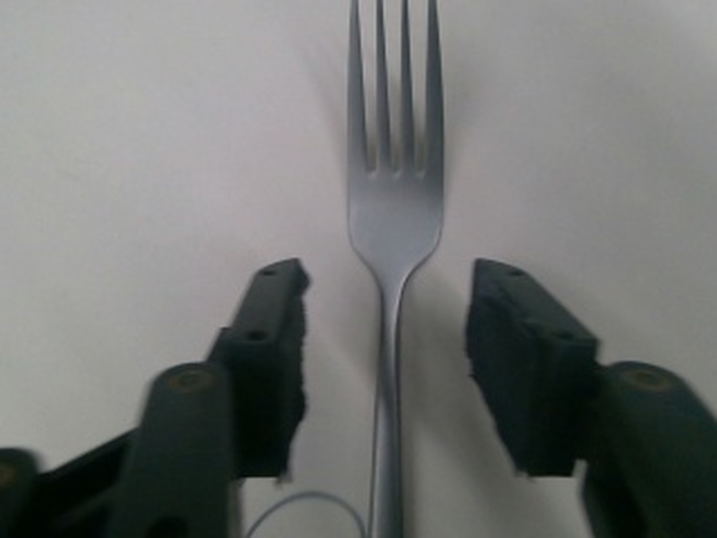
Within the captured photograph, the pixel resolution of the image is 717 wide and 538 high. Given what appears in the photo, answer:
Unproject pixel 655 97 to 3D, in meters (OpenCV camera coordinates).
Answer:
(0.070, -0.041, 0.116)

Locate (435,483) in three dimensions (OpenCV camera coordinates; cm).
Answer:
(2.0, 5.5, 12.5)

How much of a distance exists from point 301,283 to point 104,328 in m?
0.08

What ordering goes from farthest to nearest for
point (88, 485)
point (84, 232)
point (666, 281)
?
point (84, 232) → point (666, 281) → point (88, 485)

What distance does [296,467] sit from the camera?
0.13m

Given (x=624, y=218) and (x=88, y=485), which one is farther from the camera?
(x=624, y=218)

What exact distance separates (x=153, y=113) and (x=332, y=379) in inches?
3.57

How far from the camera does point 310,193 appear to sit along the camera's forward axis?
13.0 centimetres

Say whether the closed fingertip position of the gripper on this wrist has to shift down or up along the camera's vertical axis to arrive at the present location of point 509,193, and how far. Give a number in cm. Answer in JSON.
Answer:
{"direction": "up", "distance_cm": 2.5}

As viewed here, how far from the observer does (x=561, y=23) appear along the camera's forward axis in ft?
0.39

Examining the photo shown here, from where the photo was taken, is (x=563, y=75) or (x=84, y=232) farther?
(x=84, y=232)

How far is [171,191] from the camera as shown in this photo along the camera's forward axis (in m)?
0.14

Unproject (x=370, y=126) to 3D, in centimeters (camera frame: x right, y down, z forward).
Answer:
(0.3, -3.7, 12.7)

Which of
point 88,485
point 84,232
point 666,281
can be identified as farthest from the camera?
point 84,232

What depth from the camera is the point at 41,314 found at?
0.14 m

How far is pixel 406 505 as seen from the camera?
0.13m

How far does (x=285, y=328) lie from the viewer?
0.08 m

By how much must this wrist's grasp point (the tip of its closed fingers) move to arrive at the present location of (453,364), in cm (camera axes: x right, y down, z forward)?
(1.9, 1.8, 1.2)

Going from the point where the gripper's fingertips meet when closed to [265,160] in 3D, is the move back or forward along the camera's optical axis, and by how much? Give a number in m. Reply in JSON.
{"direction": "forward", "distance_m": 0.019}

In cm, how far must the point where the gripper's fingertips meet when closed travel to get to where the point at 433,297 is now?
1.8

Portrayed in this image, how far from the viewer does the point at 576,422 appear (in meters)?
0.07

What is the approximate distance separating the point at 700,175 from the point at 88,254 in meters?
0.16

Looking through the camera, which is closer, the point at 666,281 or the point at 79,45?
the point at 666,281

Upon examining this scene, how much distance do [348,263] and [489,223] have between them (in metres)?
0.04

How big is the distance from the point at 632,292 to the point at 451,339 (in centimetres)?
4.4

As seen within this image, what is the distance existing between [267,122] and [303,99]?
1.1 cm

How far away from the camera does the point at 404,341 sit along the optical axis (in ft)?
0.41
